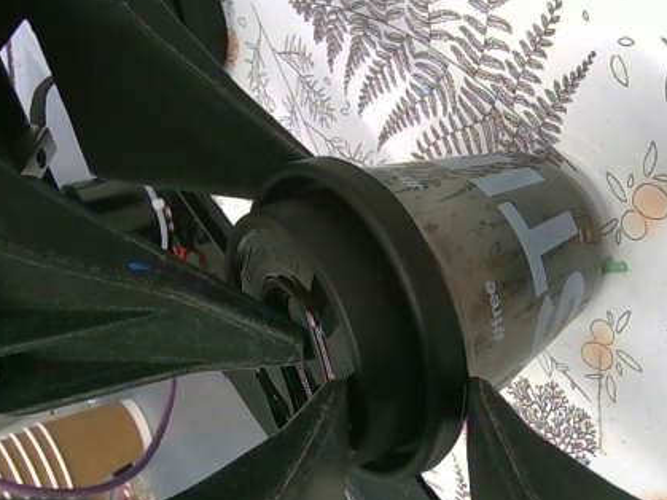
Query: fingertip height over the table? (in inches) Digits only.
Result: 3.9
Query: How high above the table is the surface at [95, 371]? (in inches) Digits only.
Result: 5.9
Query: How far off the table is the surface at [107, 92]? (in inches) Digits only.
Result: 4.7
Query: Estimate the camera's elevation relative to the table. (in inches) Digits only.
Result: 7.4
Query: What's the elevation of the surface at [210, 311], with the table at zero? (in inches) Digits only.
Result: 5.1
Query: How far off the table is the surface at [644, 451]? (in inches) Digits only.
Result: 0.0
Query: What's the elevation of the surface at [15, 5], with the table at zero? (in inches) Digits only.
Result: 5.3
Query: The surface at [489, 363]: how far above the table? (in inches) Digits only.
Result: 3.2
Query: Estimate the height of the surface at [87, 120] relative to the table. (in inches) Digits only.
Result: 4.8
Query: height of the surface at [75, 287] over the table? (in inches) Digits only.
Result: 6.0
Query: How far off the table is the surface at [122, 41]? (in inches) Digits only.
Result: 4.6
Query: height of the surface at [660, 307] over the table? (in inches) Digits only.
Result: 0.0
